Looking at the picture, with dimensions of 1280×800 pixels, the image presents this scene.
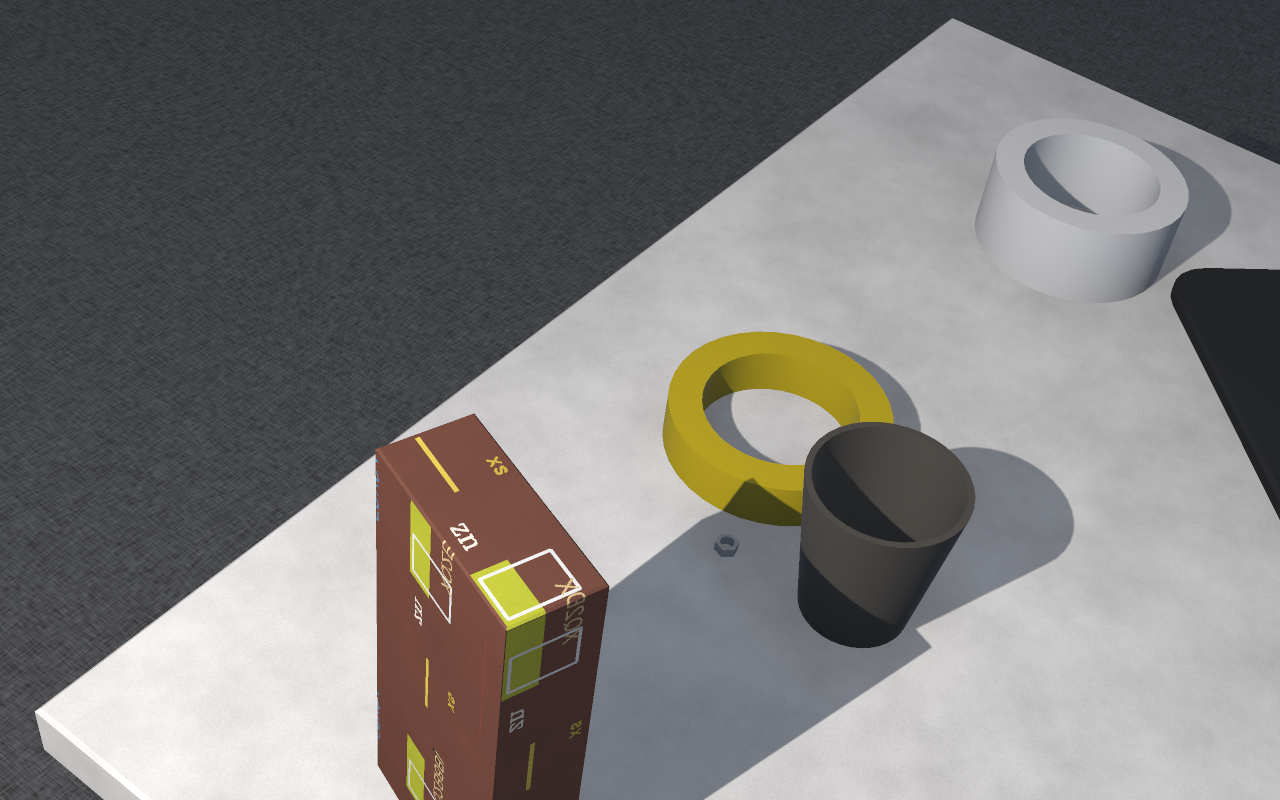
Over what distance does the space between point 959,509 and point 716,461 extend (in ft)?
0.396

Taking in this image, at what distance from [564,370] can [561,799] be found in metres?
0.298

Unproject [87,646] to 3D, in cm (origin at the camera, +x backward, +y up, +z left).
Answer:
(-169.0, -25.3, 56.6)

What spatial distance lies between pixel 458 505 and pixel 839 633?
9.99 inches

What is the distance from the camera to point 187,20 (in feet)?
8.360

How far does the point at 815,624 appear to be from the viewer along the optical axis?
716 mm

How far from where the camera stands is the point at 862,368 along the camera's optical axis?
2.659ft

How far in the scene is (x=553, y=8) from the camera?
2688 millimetres

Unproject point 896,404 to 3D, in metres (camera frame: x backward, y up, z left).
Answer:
(-0.830, -0.002, -0.129)

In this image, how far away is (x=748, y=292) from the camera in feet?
2.892

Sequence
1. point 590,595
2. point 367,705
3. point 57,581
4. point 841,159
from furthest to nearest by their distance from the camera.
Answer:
point 57,581, point 841,159, point 367,705, point 590,595

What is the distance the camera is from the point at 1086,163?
951 mm

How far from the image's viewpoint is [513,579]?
49.1 centimetres

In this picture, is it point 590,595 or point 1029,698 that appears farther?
point 1029,698

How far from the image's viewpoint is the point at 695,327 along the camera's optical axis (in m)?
0.856

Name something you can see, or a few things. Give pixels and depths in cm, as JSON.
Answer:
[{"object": "cup", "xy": [884, 504], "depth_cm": 72.5}, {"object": "box", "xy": [479, 625], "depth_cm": 49.5}]

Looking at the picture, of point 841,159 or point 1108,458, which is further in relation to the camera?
point 841,159

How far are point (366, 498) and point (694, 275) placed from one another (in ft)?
0.773
